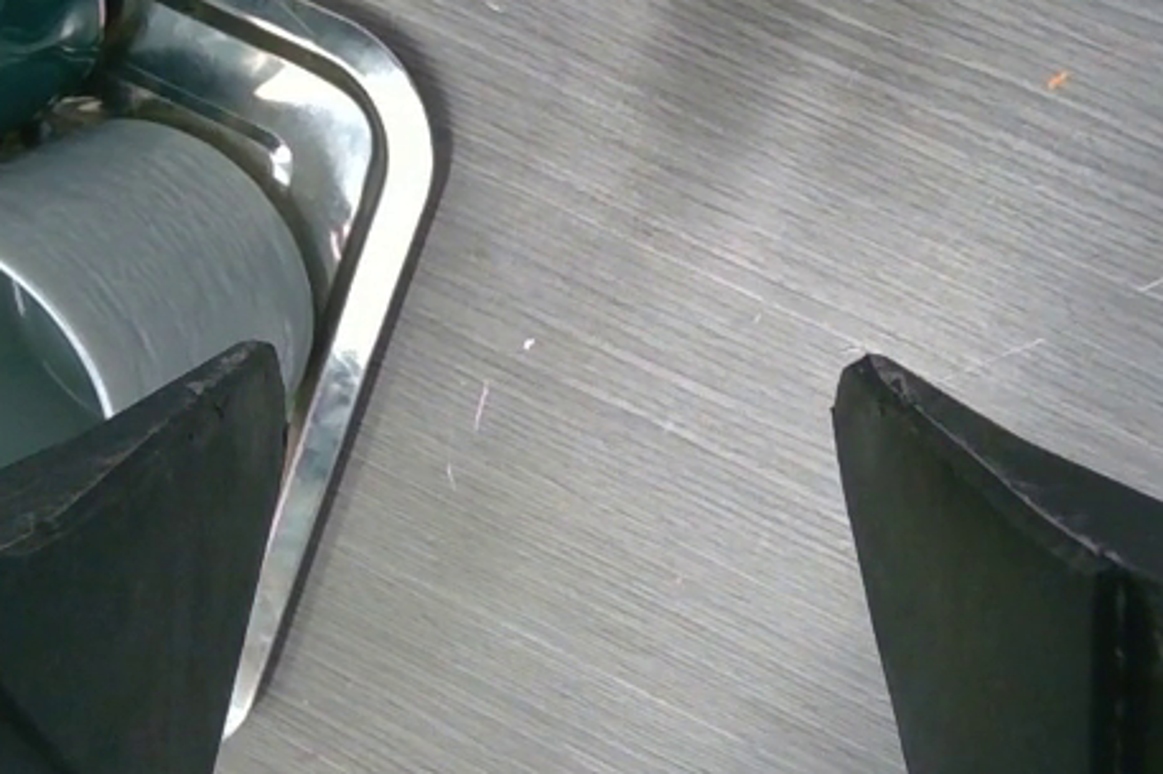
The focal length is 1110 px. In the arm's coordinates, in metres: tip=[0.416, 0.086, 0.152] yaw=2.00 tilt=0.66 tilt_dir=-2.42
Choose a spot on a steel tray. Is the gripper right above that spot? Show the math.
Steel tray: at (245, 62)
Spot straight below the gripper: (683, 181)
Offset right in the picture ≈ -0.119 m
Offset up in the picture ≈ 0.028 m
Picture right, in the arm's axes = (cos(yaw), sin(yaw)) = (cos(2.00), sin(2.00)) = (-0.416, 0.909)
Picture up, in the arm's axes = (-sin(yaw), cos(yaw)) = (-0.909, -0.416)
Move = offset right × picture right + offset up × picture up = -0.119 × (-0.416, 0.909) + 0.028 × (-0.909, -0.416) = (0.024, -0.120) m
New position = tip + move = (0.416, 0.086) + (0.024, -0.120) = (0.440, -0.034) m
Distance to move = √(0.024² + (-0.120)²) = 0.122 m
Lined up (within 0.02 m)? 0.122 ≥ 0.02, so no
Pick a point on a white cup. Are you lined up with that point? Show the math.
White cup: at (123, 240)
Spot straight below the gripper: (683, 181)
Offset right in the picture ≈ -0.123 m
Offset up in the picture ≈ -0.007 m
Picture right, in the arm's axes = (cos(yaw), sin(yaw)) = (cos(2.00), sin(2.00)) = (-0.416, 0.909)
Picture up, in the arm's axes = (-sin(yaw), cos(yaw)) = (-0.909, -0.416)
Move = offset right × picture right + offset up × picture up = -0.123 × (-0.416, 0.909) + (-0.007) × (-0.909, -0.416) = (0.058, -0.109) m
New position = tip + move = (0.416, 0.086) + (0.058, -0.109) = (0.474, -0.023) m
Distance to move = √(0.058² + (-0.109)²) = 0.123 m
Lined up (within 0.02 m)? 0.123 ≥ 0.02, so no
